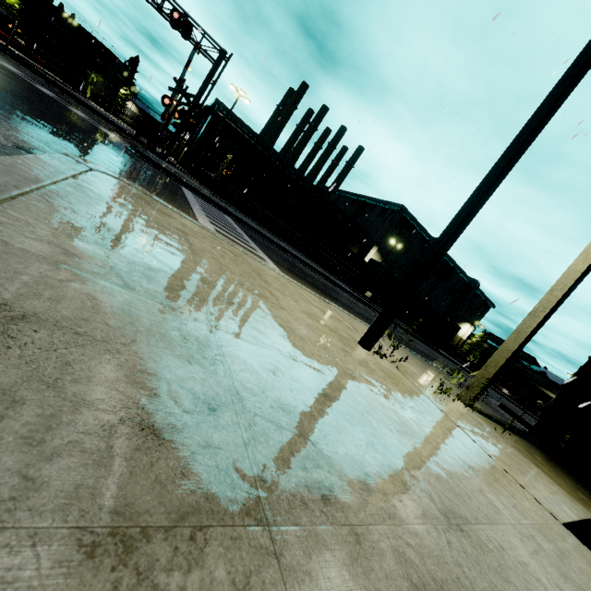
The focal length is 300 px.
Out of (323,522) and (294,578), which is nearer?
(294,578)

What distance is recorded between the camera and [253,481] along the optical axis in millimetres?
1036

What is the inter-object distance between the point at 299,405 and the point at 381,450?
650 millimetres

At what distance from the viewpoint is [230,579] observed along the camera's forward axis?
0.73 m

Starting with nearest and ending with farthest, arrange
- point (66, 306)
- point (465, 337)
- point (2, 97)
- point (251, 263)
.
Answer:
point (66, 306) → point (251, 263) → point (2, 97) → point (465, 337)

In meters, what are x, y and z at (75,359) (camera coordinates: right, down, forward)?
(-0.76, 0.22, 1.02)

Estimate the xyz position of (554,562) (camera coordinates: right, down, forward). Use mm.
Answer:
(1769, 1825, 2018)

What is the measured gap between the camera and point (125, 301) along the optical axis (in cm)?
155

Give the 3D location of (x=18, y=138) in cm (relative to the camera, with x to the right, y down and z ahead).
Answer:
(-383, -218, 409)

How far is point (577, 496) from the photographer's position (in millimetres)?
4953

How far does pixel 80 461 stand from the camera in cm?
75

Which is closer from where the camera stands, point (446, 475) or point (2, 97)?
point (446, 475)

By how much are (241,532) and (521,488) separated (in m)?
3.78

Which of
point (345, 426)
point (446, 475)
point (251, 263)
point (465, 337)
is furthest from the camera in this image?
point (465, 337)

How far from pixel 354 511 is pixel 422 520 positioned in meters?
0.52

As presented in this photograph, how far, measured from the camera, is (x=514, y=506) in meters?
2.54

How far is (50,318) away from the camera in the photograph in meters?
1.12

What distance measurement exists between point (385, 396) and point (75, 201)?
3332mm

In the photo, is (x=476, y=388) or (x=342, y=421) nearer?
(x=342, y=421)

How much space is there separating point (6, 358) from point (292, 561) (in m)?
1.03

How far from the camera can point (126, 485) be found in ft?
2.53

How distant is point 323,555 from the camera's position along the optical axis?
95 centimetres

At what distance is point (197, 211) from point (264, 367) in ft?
28.4
